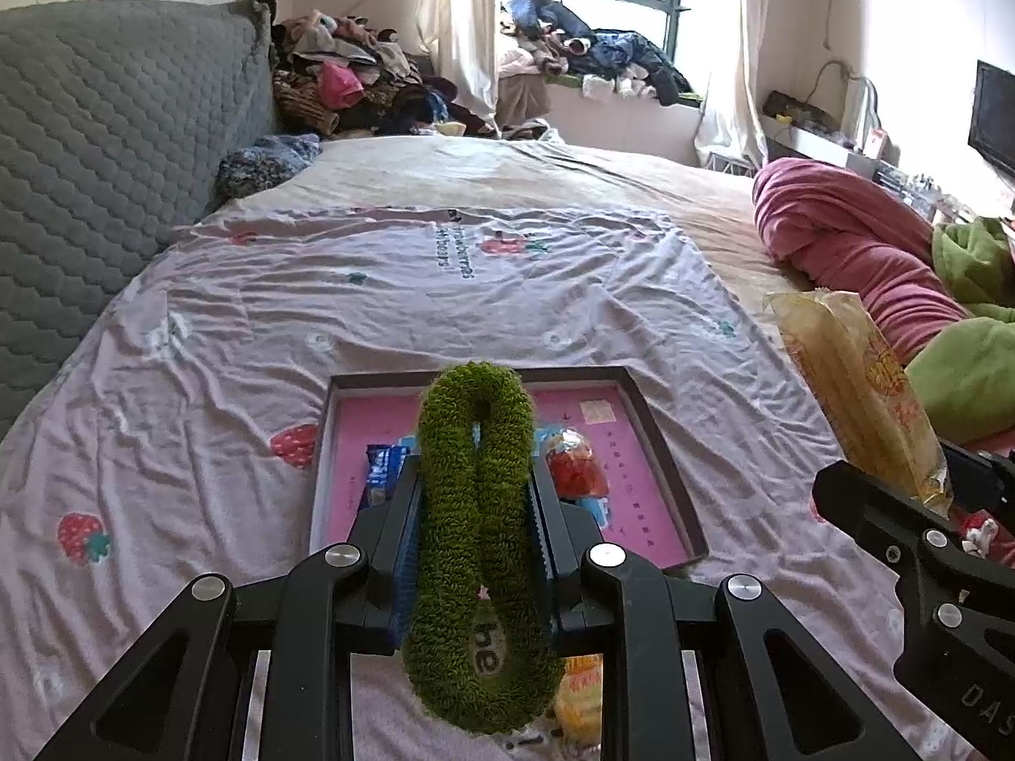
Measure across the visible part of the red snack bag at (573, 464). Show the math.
Real size ≈ 5.7 cm
Edges: (562, 430), (585, 497)
Size in pixels = √((585 − 562)² + (497 − 430)²) = 71 px
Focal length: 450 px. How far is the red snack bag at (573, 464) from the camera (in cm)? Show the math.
Depth = focal length × real size ÷ size in pixels = 450 × 5.7 ÷ 71 = 36.1 cm
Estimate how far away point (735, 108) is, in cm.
211.6
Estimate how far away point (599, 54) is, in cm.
228.4
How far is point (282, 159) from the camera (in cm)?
102.5
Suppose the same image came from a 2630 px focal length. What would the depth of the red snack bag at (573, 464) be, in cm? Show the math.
Depth = focal length × real size ÷ size in pixels = 2630 × 5.7 ÷ 71 = 211.1 cm
